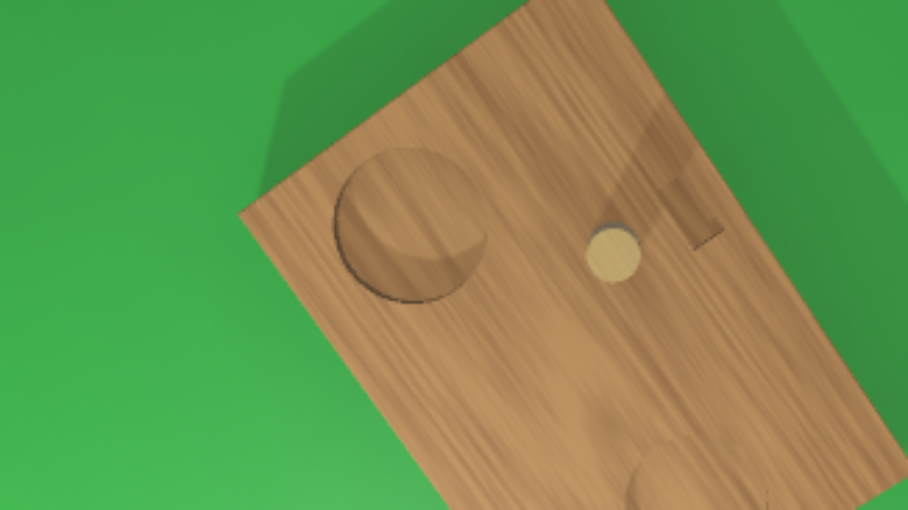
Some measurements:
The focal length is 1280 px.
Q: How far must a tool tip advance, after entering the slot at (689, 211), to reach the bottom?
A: around 4 mm
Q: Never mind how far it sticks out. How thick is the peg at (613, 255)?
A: around 16 mm
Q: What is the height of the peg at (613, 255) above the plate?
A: around 26 mm
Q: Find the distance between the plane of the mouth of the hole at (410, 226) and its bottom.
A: around 7 mm
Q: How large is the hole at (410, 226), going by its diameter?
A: around 50 mm
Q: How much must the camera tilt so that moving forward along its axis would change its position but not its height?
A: around 81 deg
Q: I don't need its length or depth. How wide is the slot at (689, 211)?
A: around 11 mm
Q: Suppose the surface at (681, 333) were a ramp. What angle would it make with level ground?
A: around 0 deg
